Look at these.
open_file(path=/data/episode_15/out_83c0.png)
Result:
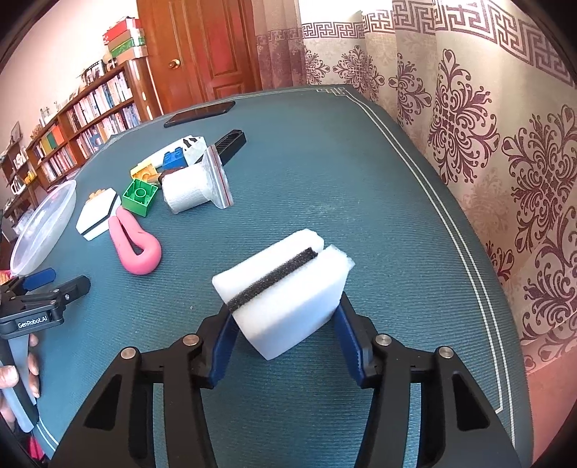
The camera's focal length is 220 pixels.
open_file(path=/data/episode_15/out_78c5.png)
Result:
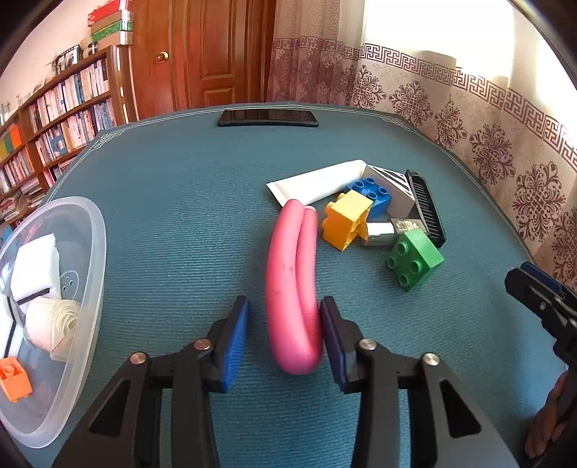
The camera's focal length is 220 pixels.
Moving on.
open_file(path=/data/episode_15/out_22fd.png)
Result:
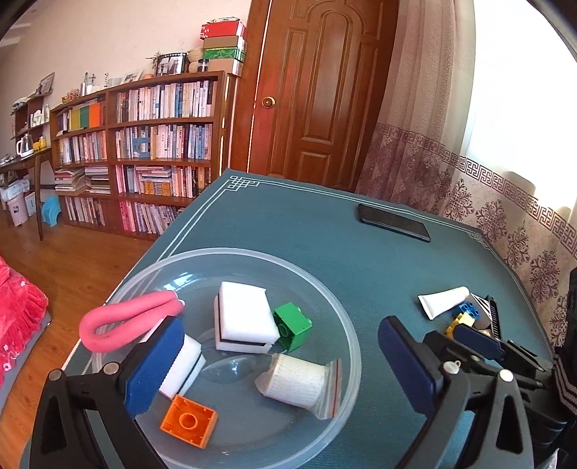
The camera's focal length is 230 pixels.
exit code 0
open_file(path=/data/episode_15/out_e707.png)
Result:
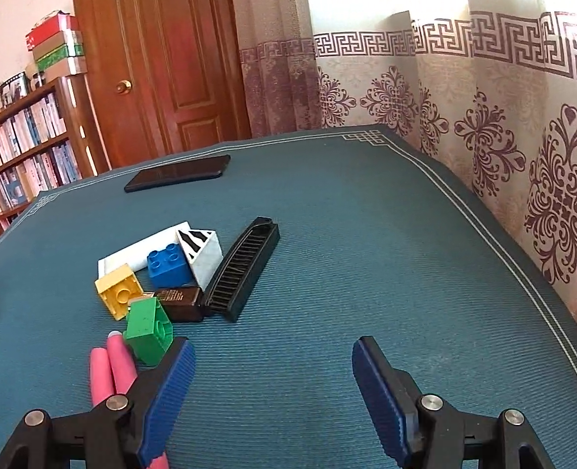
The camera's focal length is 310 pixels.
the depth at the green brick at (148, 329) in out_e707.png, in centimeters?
16 cm
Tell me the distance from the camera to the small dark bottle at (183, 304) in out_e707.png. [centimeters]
19 cm
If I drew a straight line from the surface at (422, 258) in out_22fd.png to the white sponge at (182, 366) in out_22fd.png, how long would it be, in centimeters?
40 cm
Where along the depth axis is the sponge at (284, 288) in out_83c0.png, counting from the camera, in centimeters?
8 cm
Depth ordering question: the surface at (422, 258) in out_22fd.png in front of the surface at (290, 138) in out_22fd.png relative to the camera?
yes
